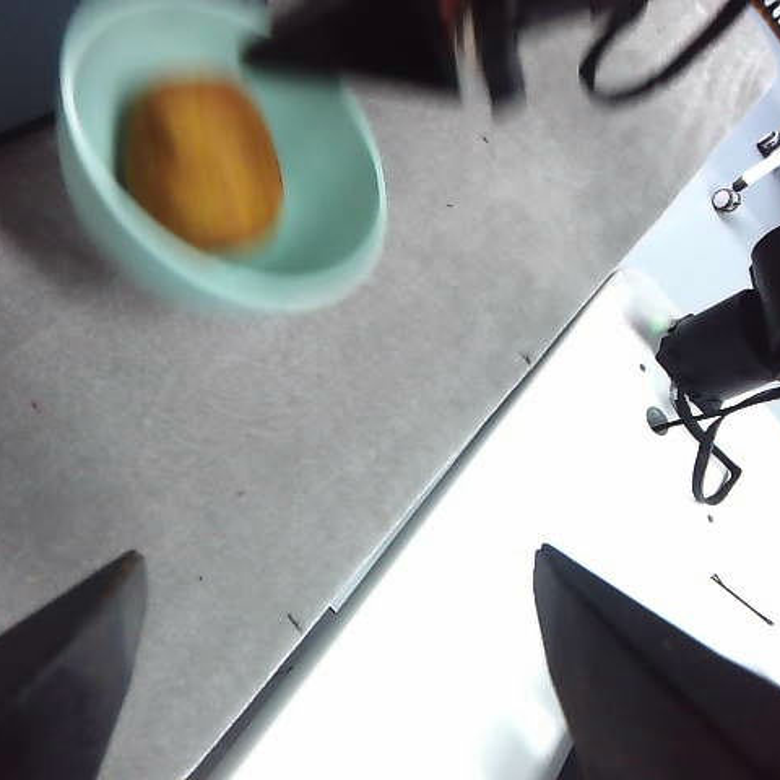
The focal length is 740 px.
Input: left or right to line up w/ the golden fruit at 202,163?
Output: left
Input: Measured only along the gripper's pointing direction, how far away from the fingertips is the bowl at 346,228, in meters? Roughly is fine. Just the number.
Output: 0.23
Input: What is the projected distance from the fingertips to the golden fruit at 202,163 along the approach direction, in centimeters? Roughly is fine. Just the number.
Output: 21
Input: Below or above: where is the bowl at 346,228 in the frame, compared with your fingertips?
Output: above
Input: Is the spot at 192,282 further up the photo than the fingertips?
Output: yes
